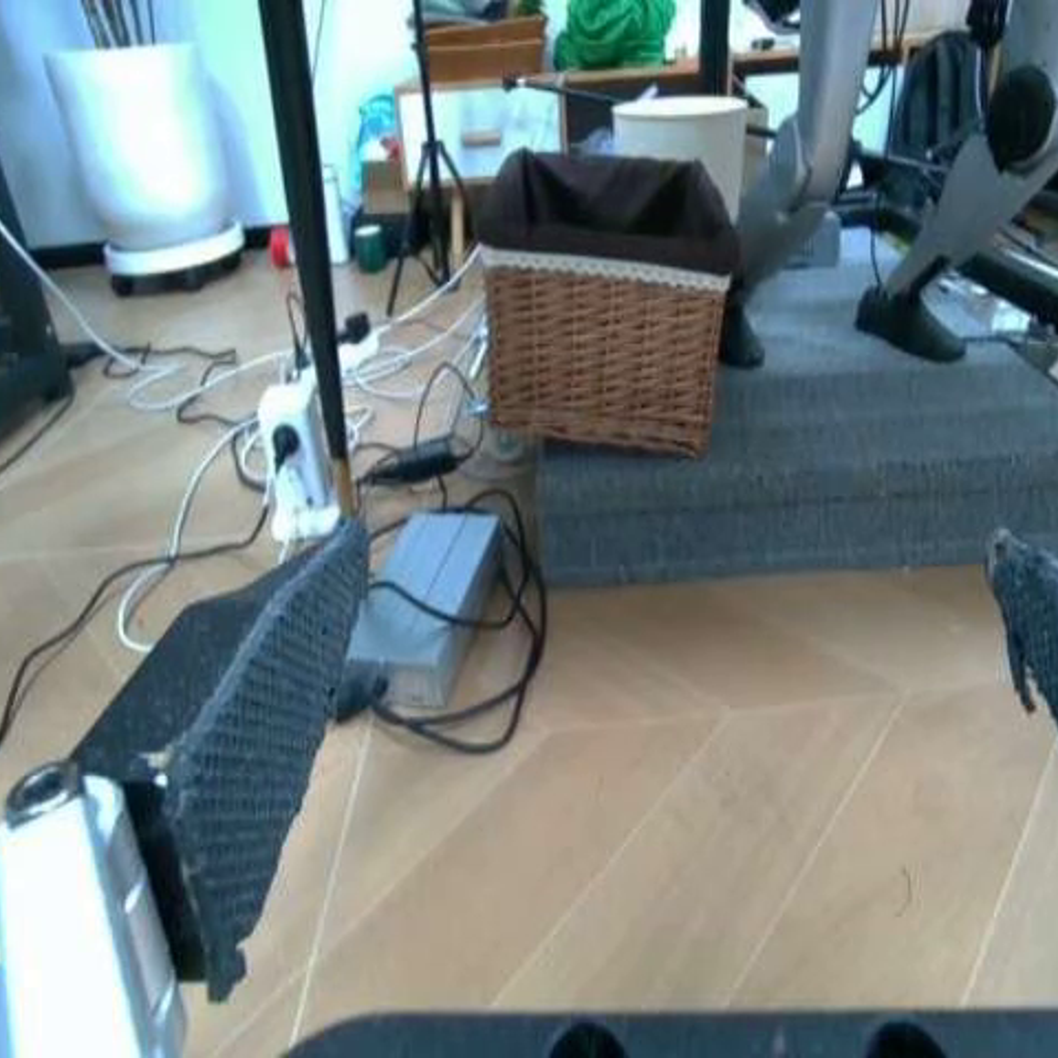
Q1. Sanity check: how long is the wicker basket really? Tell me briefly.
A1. Along its longest axis, the wicker basket measures 11.0in.

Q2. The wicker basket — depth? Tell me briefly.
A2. The camera sees the wicker basket at a depth of 34.7in.

